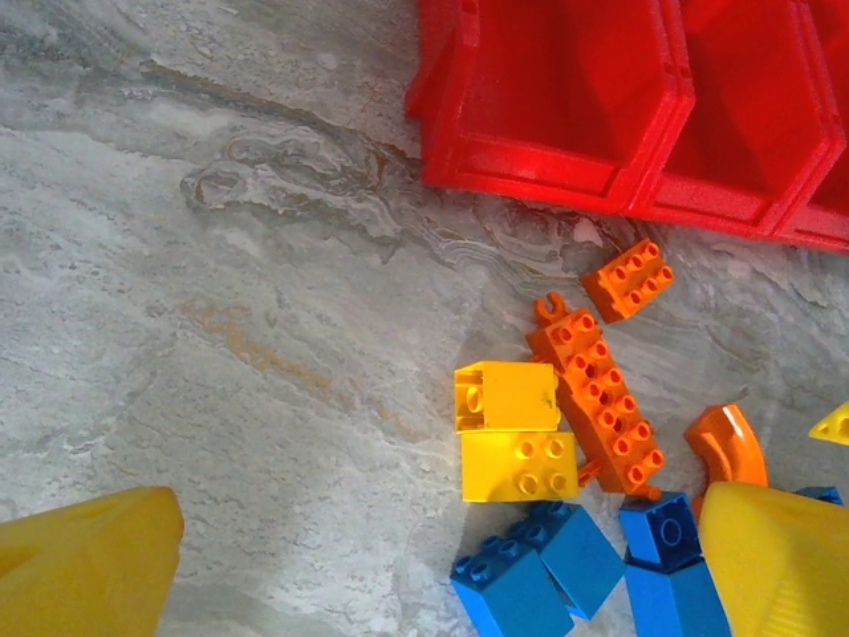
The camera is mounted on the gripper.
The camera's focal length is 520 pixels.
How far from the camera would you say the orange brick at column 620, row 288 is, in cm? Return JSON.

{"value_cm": 29.7}

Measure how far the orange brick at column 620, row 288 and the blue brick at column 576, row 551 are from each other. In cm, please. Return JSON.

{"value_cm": 14.5}

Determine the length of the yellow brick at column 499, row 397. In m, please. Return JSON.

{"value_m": 0.049}

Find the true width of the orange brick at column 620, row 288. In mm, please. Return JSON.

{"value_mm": 32}

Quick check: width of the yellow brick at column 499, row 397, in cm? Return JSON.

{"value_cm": 3.1}

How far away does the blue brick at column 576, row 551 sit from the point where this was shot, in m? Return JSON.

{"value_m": 0.232}

